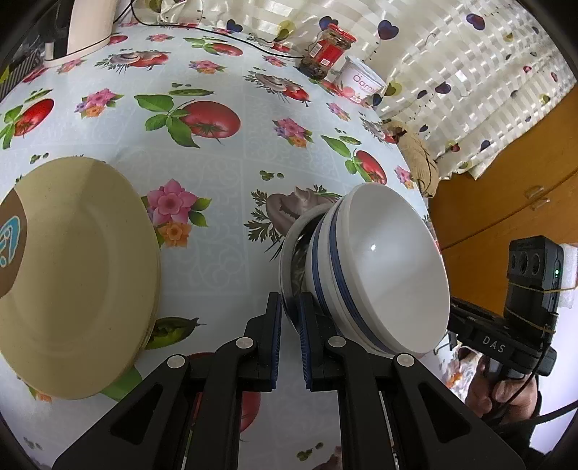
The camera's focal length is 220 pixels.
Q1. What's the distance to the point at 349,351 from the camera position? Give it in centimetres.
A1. 7.2 cm.

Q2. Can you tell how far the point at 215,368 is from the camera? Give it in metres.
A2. 0.063 m.

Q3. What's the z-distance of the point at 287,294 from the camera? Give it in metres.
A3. 0.125 m.

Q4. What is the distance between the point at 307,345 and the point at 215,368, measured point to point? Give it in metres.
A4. 0.035 m.

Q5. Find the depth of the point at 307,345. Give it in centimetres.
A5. 7.9 cm.

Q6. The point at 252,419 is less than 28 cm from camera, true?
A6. Yes.

